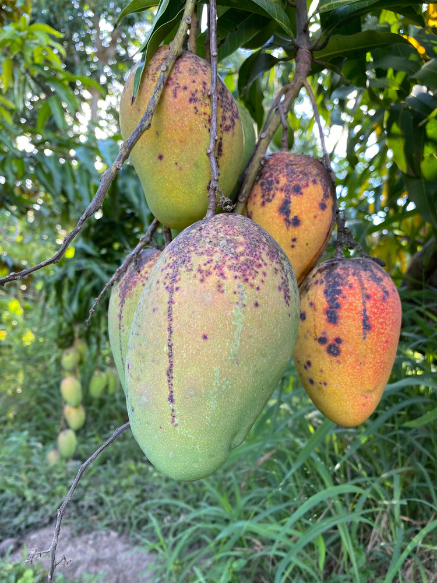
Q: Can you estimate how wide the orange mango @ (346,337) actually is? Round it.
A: 6 centimeters.
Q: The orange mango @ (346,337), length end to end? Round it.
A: 10 centimeters.
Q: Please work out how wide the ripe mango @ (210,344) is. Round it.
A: 8 centimeters.
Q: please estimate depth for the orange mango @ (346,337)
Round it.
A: 38 centimeters.
